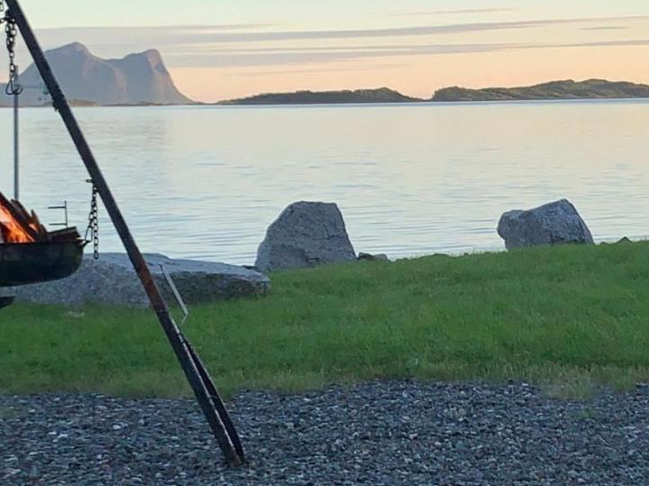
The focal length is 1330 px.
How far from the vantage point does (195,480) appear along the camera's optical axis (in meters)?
7.90

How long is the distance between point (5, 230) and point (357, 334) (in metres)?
4.45

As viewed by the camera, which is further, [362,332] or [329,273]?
[329,273]

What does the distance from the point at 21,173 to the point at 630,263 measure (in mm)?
38301

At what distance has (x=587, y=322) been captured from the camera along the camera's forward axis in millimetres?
11977

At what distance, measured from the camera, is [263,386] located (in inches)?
401

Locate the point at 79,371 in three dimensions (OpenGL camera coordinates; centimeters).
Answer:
(-200, -105, -1078)

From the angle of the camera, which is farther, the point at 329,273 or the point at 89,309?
the point at 329,273

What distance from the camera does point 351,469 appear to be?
26.4ft

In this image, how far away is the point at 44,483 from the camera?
7838 millimetres

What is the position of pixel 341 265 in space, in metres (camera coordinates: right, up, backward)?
(0.23, -0.30, -17.75)

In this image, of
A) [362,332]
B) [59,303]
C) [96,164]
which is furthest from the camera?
[59,303]

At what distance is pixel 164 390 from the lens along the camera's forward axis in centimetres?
1011

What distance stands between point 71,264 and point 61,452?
140cm

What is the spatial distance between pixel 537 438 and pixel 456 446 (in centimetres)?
55

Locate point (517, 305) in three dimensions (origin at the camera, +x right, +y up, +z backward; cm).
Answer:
(186, -60, -1290)

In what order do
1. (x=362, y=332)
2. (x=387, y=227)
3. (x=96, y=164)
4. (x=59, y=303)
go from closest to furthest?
(x=96, y=164)
(x=362, y=332)
(x=59, y=303)
(x=387, y=227)

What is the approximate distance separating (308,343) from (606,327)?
263 centimetres

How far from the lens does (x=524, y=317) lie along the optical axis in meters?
12.2

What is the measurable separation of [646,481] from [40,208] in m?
24.0

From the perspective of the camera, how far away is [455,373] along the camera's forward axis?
10512mm

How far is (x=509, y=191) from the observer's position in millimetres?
42142

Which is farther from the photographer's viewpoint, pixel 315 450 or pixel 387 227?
pixel 387 227
